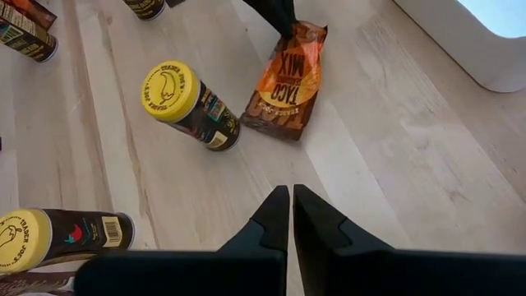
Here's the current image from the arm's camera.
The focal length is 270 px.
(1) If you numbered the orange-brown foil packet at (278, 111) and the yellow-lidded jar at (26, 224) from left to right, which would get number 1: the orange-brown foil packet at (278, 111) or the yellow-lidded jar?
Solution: the yellow-lidded jar
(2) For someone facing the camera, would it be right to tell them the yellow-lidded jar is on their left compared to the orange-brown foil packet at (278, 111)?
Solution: no
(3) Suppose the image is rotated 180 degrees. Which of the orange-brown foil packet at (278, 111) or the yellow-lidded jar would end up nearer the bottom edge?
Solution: the orange-brown foil packet
